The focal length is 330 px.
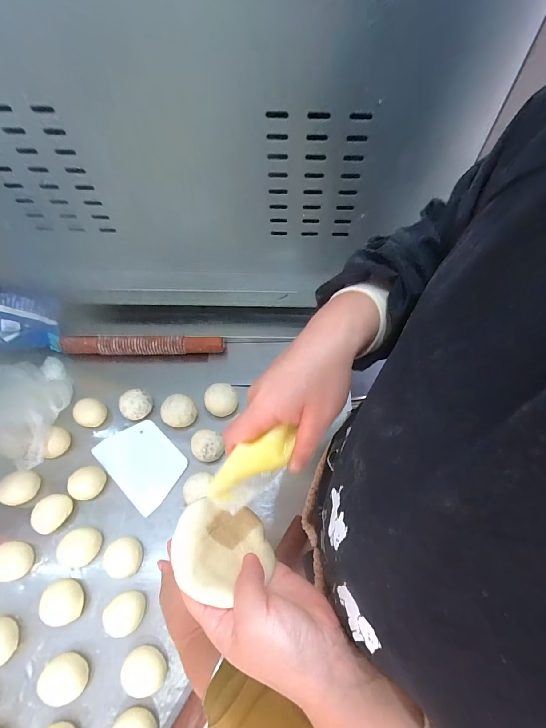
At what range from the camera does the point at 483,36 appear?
1.308 feet

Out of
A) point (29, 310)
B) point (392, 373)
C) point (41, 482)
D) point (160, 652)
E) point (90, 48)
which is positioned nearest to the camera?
point (392, 373)

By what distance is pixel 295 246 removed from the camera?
21.59 inches

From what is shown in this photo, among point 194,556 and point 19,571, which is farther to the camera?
point 19,571

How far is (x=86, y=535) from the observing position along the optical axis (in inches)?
18.47

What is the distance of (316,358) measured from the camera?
26.0cm

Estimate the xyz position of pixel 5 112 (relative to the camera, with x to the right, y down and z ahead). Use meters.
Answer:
(-0.286, -0.262, 0.425)

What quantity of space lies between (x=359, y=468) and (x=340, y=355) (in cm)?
8.9

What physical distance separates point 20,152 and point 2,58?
0.095 m

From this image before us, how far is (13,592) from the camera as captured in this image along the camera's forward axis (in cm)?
45.4

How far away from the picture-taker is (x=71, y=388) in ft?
2.025

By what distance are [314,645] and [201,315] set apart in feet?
1.977

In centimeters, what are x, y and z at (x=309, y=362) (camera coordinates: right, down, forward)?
(2.9, 0.2, 25.8)

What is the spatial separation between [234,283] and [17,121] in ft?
1.030

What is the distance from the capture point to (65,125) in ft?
1.412

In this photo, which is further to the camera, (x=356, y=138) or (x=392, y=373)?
(x=356, y=138)

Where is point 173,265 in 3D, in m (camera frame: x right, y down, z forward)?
(-0.163, -0.154, 0.598)

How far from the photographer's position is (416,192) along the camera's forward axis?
1.610 feet

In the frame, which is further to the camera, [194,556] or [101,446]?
[101,446]

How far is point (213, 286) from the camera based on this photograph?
63.2 centimetres

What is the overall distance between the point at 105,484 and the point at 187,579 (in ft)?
1.191

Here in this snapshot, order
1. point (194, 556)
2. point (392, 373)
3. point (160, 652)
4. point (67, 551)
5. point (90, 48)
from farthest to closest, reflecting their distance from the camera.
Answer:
point (67, 551)
point (160, 652)
point (90, 48)
point (194, 556)
point (392, 373)

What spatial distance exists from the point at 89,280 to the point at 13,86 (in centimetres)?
27.2
